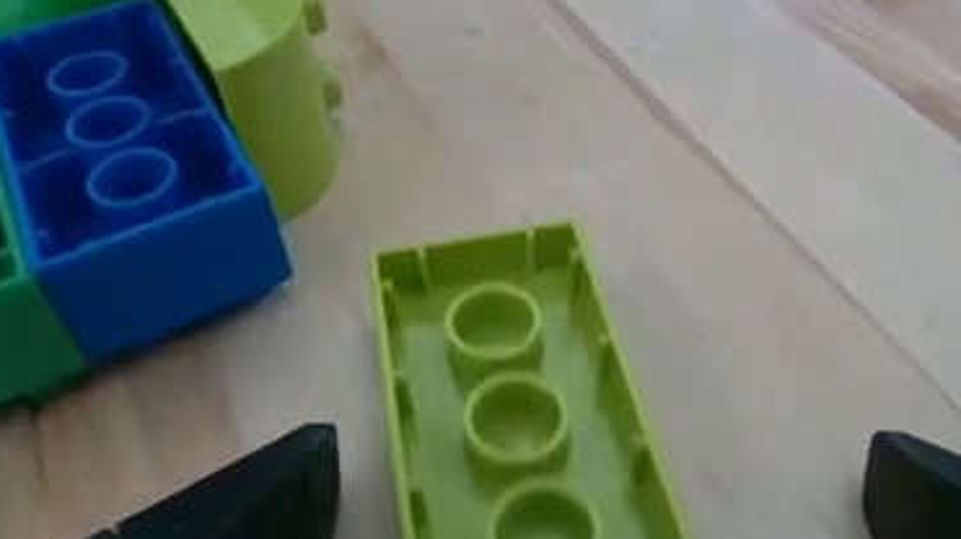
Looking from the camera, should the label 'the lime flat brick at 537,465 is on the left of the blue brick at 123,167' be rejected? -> Yes
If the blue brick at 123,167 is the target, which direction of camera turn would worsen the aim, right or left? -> Right
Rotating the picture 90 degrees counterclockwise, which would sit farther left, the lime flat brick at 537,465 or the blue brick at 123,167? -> The blue brick
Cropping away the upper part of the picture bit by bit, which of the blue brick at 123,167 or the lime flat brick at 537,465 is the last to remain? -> The lime flat brick
